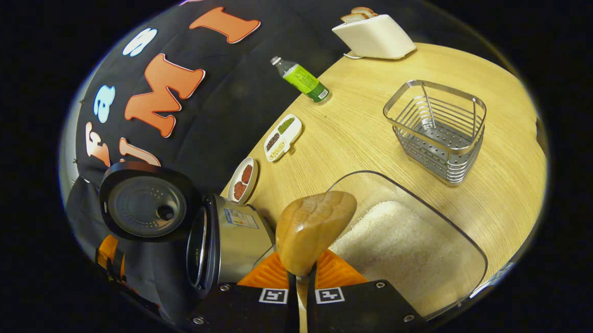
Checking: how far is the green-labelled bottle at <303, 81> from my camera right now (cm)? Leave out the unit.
35.7
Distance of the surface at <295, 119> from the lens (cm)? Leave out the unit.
47.9
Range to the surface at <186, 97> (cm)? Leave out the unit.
47.4
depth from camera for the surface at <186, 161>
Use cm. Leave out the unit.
65.3
